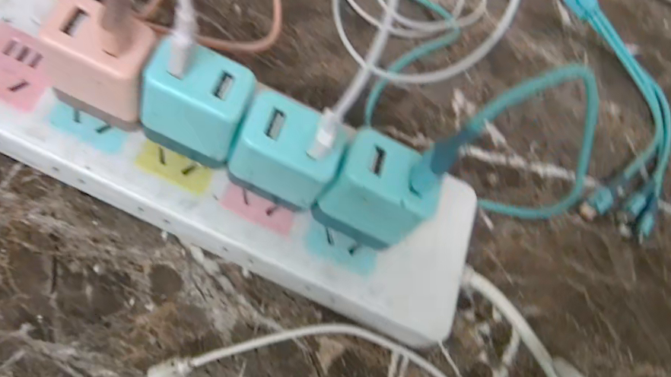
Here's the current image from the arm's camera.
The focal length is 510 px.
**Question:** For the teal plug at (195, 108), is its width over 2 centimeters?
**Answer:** Yes

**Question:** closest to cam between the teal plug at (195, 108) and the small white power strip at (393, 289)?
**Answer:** I'd say the teal plug.

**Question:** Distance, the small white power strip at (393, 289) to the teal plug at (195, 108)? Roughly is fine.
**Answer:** Approximately 5 inches.

